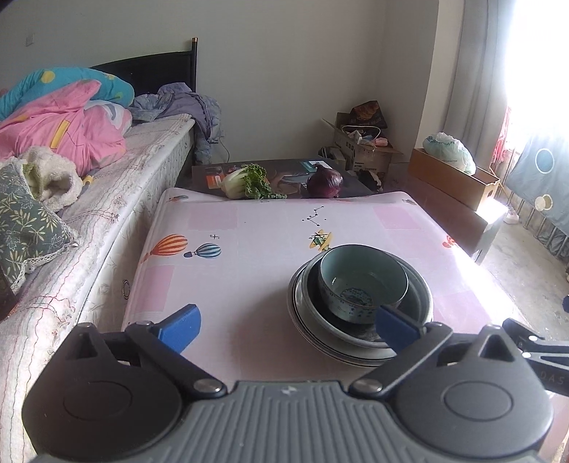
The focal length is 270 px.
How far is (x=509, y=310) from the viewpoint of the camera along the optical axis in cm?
35.6

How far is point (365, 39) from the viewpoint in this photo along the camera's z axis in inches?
61.77

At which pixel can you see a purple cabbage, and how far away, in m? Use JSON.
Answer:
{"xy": [323, 182], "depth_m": 0.711}

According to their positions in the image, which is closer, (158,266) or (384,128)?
(158,266)

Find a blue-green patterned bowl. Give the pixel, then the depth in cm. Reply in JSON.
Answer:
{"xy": [362, 282], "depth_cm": 35.7}

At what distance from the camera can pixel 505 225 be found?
68.26 inches

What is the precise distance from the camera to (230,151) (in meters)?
1.896

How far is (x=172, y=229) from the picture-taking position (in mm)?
490

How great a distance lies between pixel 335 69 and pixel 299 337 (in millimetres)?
1922

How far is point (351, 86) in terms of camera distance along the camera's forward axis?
1773mm

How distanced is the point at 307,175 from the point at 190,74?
126.1cm

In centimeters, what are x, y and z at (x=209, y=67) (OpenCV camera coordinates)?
(-50.4, -110.9, 153.2)

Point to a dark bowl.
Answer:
(409, 311)

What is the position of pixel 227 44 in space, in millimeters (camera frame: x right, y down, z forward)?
(-380, -1249, 1465)

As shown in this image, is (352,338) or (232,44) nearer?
(352,338)

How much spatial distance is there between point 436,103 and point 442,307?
58.14 inches

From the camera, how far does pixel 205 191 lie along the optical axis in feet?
2.451

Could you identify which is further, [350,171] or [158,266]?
[350,171]

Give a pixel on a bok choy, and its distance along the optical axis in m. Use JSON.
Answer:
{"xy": [246, 180], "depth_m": 0.671}

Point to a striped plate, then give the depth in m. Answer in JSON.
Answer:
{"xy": [322, 340], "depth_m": 0.274}

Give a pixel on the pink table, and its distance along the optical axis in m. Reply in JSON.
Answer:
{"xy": [242, 257], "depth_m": 0.439}

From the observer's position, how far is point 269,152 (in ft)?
6.421

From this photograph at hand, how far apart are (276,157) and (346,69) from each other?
0.867m
